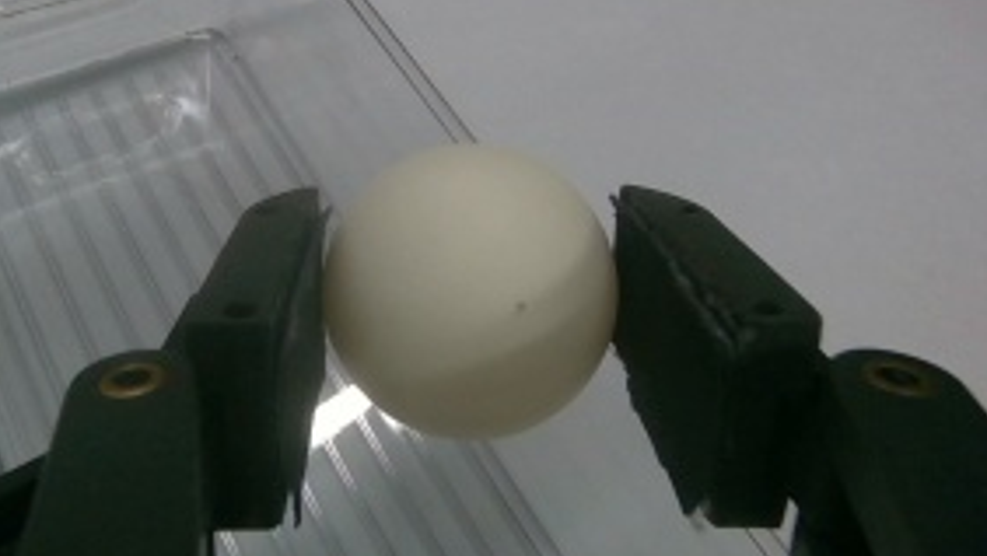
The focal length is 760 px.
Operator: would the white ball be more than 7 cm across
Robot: No
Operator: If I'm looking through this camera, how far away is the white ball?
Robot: About 8.6 cm
